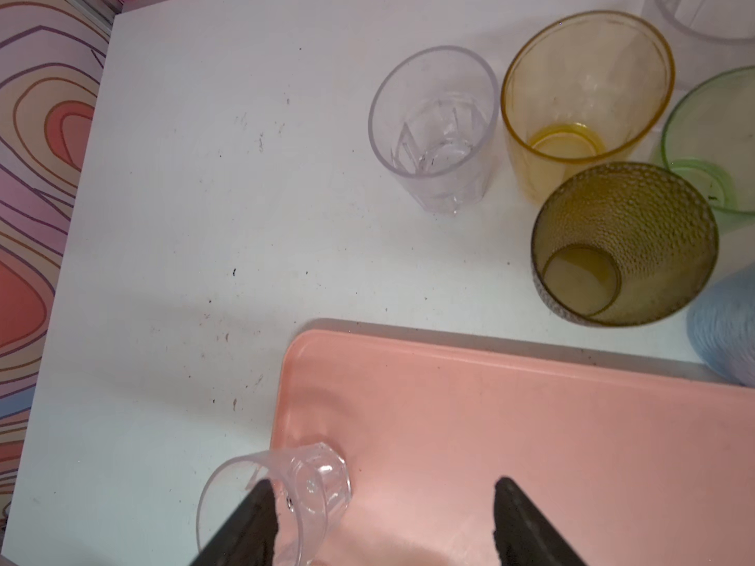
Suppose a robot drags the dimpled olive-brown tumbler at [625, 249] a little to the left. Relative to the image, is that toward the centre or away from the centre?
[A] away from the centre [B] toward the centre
B

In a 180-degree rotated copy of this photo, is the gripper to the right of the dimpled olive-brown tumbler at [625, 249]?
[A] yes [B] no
A

